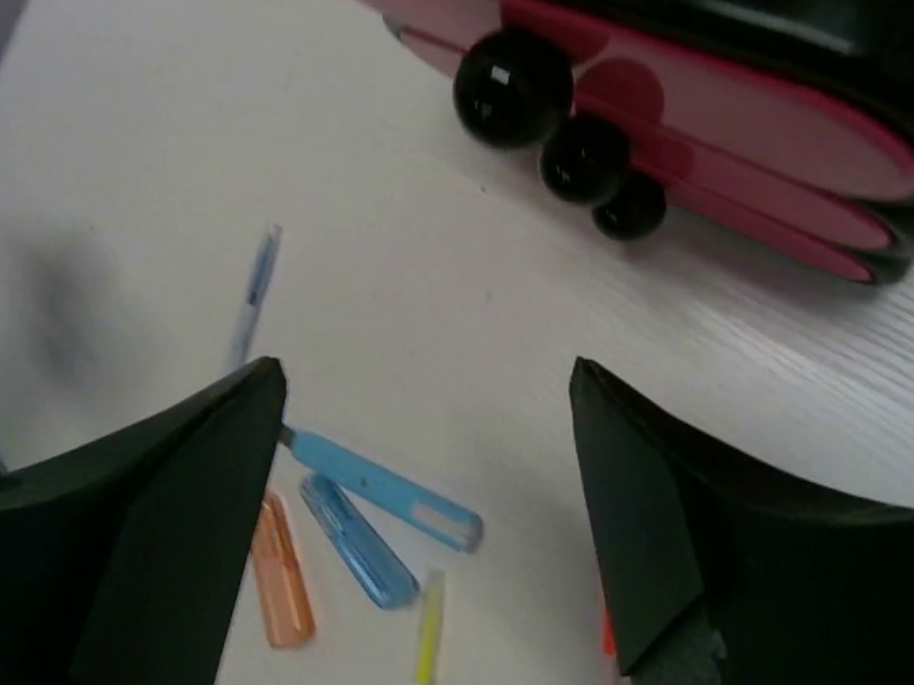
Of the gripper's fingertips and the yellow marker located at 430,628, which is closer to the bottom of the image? The yellow marker located at 430,628
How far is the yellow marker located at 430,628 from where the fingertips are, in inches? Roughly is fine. Approximately 9 inches
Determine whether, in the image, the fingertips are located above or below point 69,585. Above
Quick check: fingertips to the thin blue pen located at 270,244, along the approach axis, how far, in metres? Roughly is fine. Approximately 0.20 metres
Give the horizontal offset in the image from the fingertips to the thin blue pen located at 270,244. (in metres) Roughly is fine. Left by 0.11 metres
